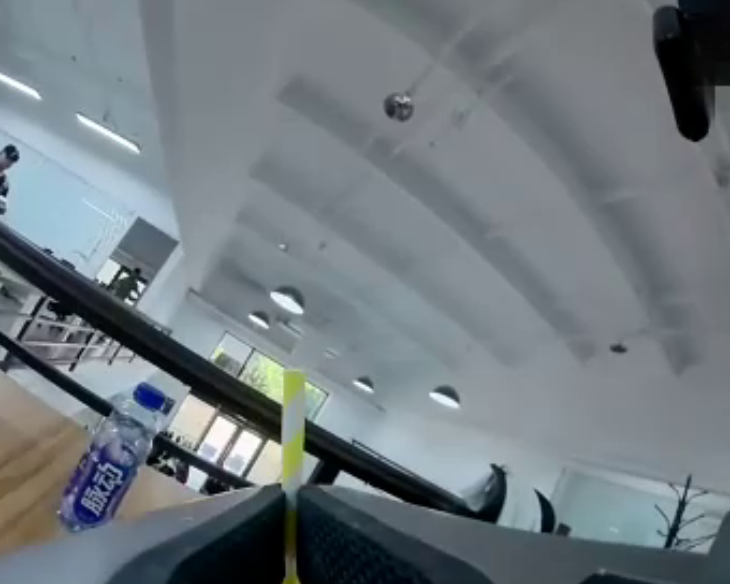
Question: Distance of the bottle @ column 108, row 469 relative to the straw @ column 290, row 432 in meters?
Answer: about 0.34 m

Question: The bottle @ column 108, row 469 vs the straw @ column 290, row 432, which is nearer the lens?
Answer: the straw

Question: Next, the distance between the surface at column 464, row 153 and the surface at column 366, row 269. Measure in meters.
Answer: about 2.51 m

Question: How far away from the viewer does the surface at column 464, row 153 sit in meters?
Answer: about 3.15 m

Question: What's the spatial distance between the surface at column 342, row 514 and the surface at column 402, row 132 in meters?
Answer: about 3.60 m

